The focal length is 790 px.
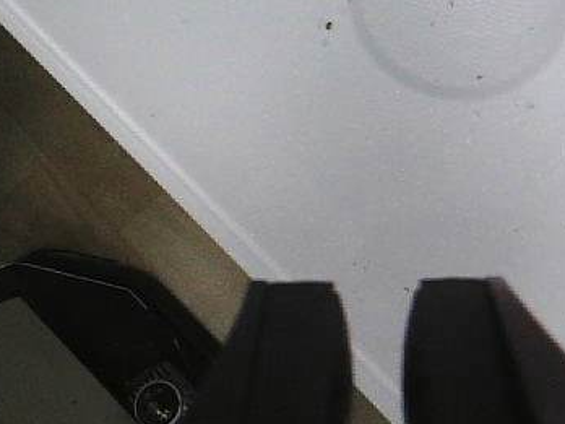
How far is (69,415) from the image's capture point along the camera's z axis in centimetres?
87.0

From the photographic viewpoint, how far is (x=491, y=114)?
306mm

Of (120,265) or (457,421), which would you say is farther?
(120,265)

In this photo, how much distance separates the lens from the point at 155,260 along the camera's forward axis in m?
1.076

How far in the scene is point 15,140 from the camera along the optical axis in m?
1.138

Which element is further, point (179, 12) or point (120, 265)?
point (120, 265)

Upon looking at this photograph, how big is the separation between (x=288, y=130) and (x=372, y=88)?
0.038 metres

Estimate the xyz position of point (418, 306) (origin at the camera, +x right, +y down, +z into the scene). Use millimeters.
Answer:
(19, 13, 112)

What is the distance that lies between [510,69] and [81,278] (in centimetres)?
83.4

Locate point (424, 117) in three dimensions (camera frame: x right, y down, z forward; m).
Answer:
(0.056, -0.037, 0.310)

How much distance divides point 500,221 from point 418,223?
0.103 ft

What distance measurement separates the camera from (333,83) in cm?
31.8

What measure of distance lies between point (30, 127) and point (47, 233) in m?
0.152

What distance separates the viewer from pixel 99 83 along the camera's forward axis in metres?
0.331

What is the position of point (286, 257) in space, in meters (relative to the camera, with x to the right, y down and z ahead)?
(0.002, 0.017, 0.306)

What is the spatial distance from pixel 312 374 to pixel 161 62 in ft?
0.835

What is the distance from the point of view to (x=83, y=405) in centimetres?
91.5

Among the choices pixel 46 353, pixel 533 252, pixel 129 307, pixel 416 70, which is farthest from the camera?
pixel 129 307

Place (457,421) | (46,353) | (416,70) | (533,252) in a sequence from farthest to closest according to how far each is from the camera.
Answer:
1. (46,353)
2. (416,70)
3. (533,252)
4. (457,421)

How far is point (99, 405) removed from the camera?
3.076 feet

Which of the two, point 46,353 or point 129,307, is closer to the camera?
point 46,353

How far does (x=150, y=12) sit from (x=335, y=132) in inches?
3.74

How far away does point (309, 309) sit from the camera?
0.350ft
